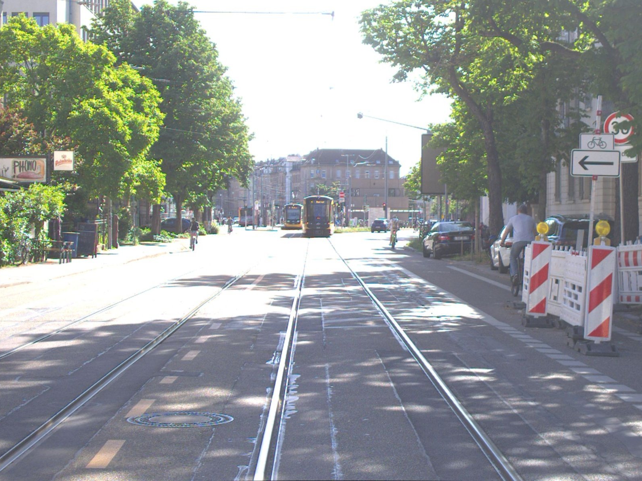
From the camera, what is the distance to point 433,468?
831 cm

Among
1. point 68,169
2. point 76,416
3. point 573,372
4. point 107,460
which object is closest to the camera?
point 107,460

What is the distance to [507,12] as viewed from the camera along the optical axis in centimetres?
2747

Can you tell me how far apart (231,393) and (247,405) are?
73 centimetres

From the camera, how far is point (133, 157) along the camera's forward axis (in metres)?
58.6

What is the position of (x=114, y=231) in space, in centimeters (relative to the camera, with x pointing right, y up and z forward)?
(-971, 40, 6473)

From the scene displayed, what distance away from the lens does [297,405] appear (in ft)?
36.8

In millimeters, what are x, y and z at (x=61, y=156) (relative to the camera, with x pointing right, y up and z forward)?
(-10087, 3255, 53505)

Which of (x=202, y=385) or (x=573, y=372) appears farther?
(x=573, y=372)

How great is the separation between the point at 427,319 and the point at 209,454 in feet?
38.9

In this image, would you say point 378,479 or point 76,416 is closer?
point 378,479

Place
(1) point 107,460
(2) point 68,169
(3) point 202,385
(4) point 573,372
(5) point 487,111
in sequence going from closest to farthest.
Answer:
(1) point 107,460 < (3) point 202,385 < (4) point 573,372 < (5) point 487,111 < (2) point 68,169

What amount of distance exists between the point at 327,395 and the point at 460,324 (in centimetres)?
808

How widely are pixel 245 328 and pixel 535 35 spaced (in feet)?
42.2

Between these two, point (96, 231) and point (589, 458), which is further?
point (96, 231)

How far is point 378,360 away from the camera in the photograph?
572 inches

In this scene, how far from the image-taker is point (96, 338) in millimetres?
16791

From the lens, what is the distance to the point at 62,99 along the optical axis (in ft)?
198

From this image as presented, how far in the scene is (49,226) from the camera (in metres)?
49.1

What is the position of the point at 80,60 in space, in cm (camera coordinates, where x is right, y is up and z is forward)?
(-1060, 787, 6064)

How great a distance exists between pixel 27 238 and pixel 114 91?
17554mm

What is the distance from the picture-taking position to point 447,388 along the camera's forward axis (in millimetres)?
12531

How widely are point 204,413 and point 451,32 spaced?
32872 mm
